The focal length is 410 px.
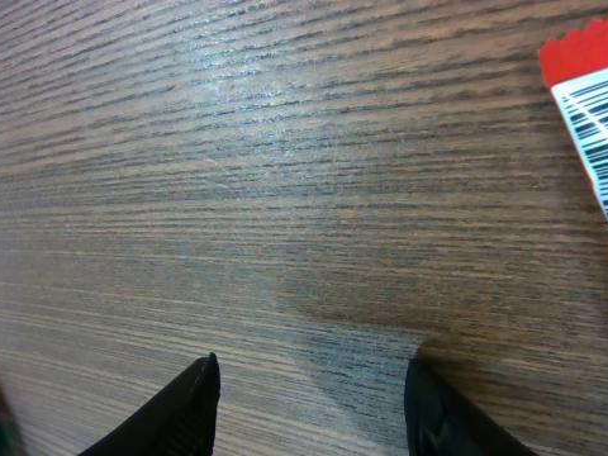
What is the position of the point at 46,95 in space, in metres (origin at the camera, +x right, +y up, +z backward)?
(-0.085, 0.044, -0.136)

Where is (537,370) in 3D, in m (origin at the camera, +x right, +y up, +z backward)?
(0.048, -0.029, -0.082)

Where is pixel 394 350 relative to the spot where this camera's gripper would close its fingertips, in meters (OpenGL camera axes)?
(0.020, 0.006, -0.002)

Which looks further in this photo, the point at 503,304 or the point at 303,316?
the point at 303,316

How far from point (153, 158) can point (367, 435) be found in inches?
3.78

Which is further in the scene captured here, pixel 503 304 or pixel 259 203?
pixel 259 203

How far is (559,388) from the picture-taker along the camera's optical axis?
0.08 metres

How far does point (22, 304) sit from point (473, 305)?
7.16 inches

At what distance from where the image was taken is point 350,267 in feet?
0.32

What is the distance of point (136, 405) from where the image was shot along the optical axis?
15.5 cm

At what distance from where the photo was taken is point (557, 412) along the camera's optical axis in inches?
3.23

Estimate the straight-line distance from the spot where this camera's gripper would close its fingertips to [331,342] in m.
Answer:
0.01

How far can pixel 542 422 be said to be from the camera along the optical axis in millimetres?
84

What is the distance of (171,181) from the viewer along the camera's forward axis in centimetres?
11.8

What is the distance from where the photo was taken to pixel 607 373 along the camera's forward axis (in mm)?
76

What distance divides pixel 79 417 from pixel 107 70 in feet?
0.48

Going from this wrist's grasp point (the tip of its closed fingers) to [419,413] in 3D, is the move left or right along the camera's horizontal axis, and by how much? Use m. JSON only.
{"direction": "right", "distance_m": 0.021}

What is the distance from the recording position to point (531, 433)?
8.6cm

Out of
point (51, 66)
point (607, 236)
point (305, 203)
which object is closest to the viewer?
point (607, 236)

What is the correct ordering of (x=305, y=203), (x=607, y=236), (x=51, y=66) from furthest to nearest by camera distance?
(x=51, y=66) > (x=305, y=203) > (x=607, y=236)

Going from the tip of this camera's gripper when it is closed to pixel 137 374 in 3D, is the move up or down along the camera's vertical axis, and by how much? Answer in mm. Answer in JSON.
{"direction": "down", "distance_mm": 18}

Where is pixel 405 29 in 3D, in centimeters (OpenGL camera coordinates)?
(2.0, 3.8, -7.9)

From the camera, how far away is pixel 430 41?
0.08 metres

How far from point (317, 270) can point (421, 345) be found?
0.03 metres

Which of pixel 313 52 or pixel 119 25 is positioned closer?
pixel 313 52

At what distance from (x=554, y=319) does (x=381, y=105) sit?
0.178 feet

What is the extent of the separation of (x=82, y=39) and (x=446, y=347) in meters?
0.13
